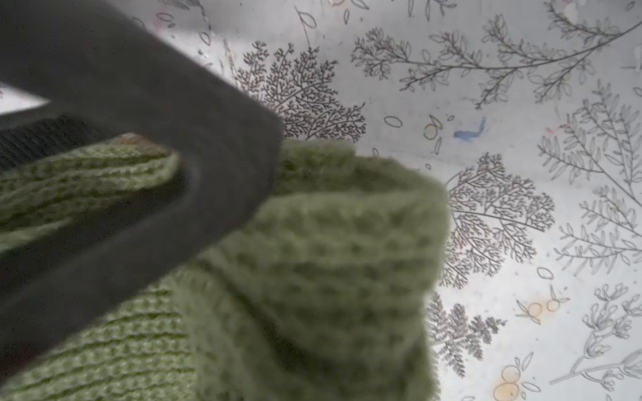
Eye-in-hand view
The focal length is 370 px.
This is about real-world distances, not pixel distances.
- What's the as-the-crow-flies distance from the point at <592, 167> to the point at <563, 121>?
- ~1.0 inches.
- Work out how far the point at <563, 121> is from the camera's viewpoint.
- ~6.1 inches.
- Who's closer to the camera, the point at <449, 342> or the point at <503, 79>?
- The point at <503, 79>.
- What's the distance to the point at <574, 258> from the camera position?
- ~6.9 inches.
- Depth estimate for the point at <557, 228>, please.
- ~6.7 inches.
- Any idea how far the point at <449, 342> is from the point at <557, 228>?
- ~2.8 inches.
